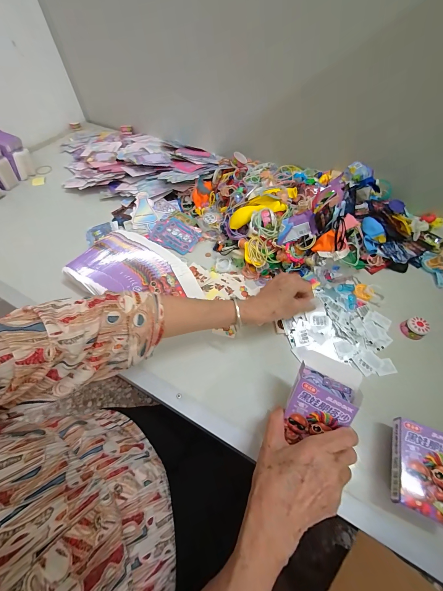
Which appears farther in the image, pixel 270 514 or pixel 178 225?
pixel 178 225

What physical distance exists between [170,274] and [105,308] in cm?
17.5

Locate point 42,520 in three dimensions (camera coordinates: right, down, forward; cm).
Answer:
(-14.9, 18.7, 20.5)

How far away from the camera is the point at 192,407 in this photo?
1.161ft

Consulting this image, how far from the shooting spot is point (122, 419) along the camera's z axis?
41.1 centimetres

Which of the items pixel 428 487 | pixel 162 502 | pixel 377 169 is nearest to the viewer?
pixel 428 487

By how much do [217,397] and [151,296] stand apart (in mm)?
180

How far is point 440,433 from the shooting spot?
0.29 m

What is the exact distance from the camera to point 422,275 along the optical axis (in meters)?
0.48

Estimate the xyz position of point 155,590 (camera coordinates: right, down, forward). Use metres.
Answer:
(-0.074, 0.330, 0.275)

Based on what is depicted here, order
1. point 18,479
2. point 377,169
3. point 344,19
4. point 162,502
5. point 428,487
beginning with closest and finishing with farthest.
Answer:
point 18,479 < point 428,487 < point 162,502 < point 344,19 < point 377,169

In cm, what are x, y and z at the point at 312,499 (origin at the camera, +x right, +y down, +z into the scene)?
(8.4, 18.9, 22.8)

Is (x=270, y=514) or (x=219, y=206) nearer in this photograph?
(x=270, y=514)

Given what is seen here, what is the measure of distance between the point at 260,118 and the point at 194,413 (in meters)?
0.70

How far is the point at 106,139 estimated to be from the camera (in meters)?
0.77

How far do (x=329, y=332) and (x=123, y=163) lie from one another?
653mm

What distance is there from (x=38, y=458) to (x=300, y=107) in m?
0.75

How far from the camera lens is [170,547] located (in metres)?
0.31

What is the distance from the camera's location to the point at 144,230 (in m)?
0.55

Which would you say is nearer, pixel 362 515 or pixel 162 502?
pixel 362 515

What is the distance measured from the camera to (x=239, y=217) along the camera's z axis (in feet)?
1.59

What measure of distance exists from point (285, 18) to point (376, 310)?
1.838ft

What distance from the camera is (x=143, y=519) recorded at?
30.0 cm
